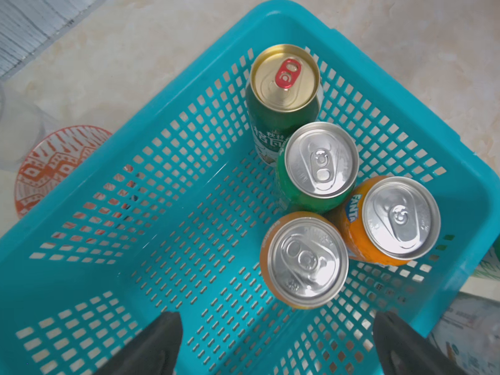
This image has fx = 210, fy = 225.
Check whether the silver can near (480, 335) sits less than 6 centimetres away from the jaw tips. no
